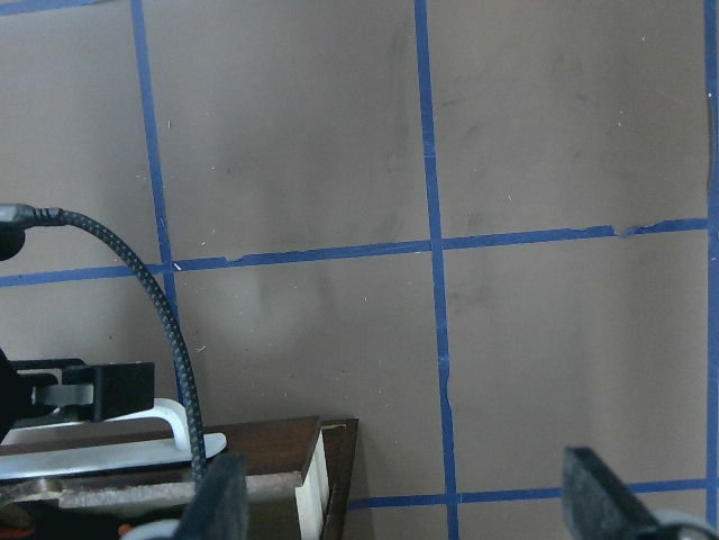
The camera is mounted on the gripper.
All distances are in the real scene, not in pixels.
Work out how far the spot at <542, 135> is from the spot at <339, 123>. Tell me briefly.
I get 17.3 cm.
Determine whether the spot at <479, 496> or the spot at <27, 214> is closer to the camera. Tell me briefly.
the spot at <27, 214>
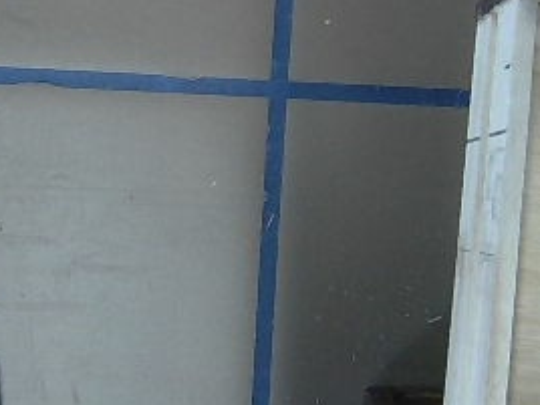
Work out how far the spot at <482, 154> is from the spot at <162, 172>. Tell me briefly.
I get 19.1 cm.
Determine whether the spot at <184, 140> or the spot at <518, 105> is closer to the camera. Tell me briefly.
the spot at <518, 105>
